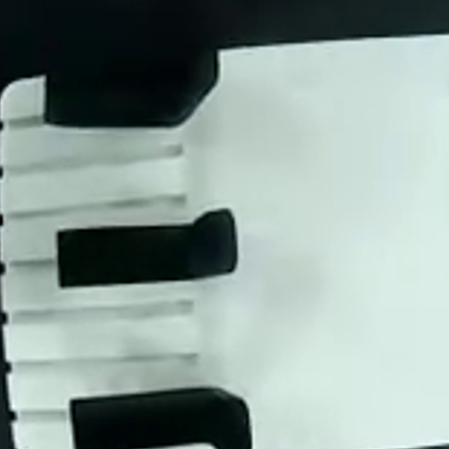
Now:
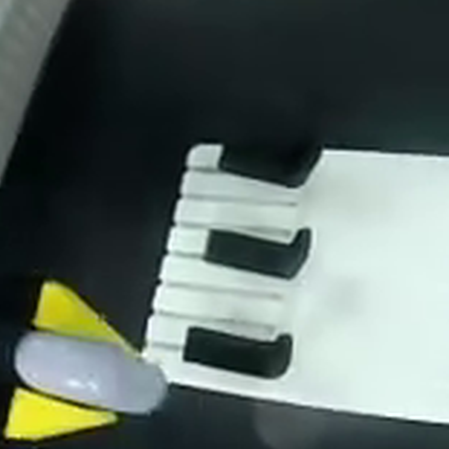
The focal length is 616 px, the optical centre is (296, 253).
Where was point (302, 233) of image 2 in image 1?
[215, 214]
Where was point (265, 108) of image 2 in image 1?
[103, 4]
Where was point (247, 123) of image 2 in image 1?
[83, 30]
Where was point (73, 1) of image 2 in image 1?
out of view
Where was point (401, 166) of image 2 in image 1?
[339, 61]
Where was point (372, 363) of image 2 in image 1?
[361, 381]
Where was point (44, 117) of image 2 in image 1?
out of view
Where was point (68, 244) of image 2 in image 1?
out of view
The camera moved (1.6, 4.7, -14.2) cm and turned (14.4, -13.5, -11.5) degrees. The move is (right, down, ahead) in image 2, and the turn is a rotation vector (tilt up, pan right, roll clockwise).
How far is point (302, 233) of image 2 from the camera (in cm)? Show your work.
In image 1: (215, 214)
Lens distortion: small
Corrected for the turn = (215, 214) rotated by (-14.4, 13.5, 11.5) degrees = (354, 369)
Shift in y = 369 − 233 = 136 px
Pixels from centre = 369 − 253 = 116 px
Depth = (focal length × move down − pixels from centre × move ahead) / shift = (616 × 4.7 − 116 × (-14.2)) / 136 = (2895.2 − (-1647.2)) / 136 = 4542.4 / 136 = 33.4 cm
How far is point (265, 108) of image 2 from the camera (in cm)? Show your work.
In image 1: (103, 4)
Lens distortion: too large to triangulate
Estimated depth ≈ 41.1 cm
